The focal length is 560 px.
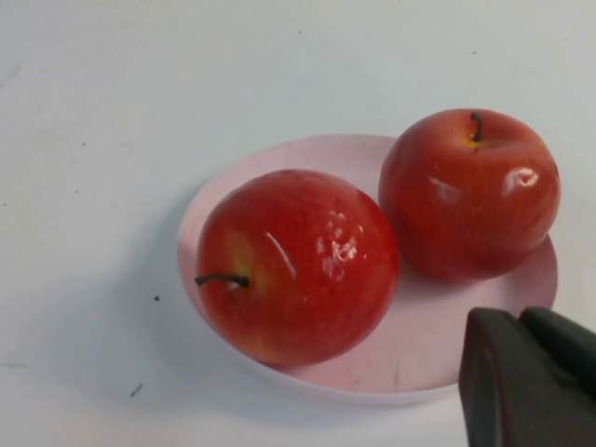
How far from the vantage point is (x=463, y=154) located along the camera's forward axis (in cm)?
24.1

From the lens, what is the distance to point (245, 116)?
15.73 inches

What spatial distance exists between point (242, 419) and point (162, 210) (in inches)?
5.57

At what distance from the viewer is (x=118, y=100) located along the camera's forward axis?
0.418m

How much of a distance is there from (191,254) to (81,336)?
2.50 inches

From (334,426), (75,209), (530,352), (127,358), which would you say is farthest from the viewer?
(75,209)

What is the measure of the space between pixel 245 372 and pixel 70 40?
37.4cm

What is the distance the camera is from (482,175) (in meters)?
0.233

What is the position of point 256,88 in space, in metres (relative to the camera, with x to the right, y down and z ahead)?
(-0.029, -0.108, 0.428)

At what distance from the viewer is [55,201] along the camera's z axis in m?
0.334

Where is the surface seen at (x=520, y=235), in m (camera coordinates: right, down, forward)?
(0.095, 0.002, 0.238)

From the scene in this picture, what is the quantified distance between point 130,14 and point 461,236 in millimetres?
420

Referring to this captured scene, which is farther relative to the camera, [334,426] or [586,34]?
[586,34]

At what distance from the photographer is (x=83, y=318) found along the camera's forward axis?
271 mm

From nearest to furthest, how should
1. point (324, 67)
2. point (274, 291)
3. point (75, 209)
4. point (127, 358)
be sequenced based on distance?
point (274, 291)
point (127, 358)
point (75, 209)
point (324, 67)

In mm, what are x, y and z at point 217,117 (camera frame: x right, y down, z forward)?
(-55, -80, 399)

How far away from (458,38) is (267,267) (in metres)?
0.370

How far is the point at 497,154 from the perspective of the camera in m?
0.239

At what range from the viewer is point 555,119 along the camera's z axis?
15.41 inches

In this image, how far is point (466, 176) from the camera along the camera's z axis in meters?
0.235

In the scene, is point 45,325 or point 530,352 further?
point 45,325

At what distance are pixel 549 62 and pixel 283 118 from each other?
22.5 centimetres

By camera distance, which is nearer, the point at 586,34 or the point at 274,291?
the point at 274,291
